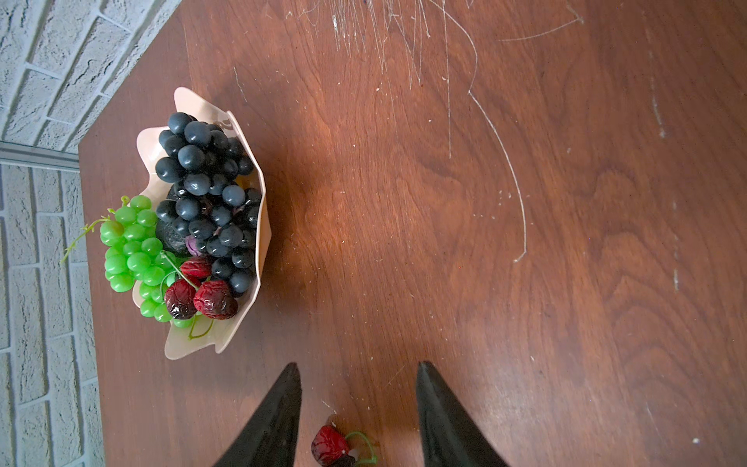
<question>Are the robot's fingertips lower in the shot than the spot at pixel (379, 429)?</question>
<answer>no</answer>
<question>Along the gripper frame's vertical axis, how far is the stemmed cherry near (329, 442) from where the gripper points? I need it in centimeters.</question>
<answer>down: 16.9</answer>
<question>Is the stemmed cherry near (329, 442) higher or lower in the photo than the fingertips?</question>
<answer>lower</answer>
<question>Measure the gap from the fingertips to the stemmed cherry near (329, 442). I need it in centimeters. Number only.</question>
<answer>18.2</answer>
